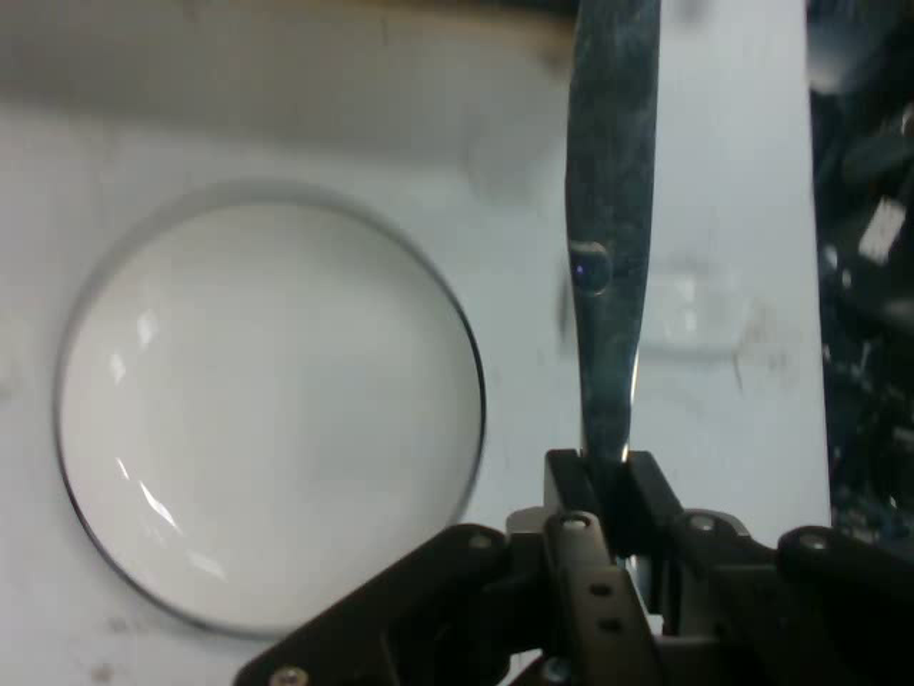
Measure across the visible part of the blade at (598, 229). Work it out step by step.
Physical size ≈ 1.6 cm
Opposite edges: (567, 228), (650, 231)
Size in pixels = √((650 - 567)² + (231 - 228)²) = 83 px
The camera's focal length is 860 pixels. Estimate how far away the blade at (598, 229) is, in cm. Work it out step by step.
Depth = focal length · physical size / size in pixels = 860 · 1.6 / 83 = 16.6 cm
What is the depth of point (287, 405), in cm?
38.0
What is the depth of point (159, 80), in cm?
39.1
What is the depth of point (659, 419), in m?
0.382
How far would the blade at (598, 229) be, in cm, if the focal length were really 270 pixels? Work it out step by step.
Depth = focal length · physical size / size in pixels = 270 · 1.6 / 83 = 5.2 cm
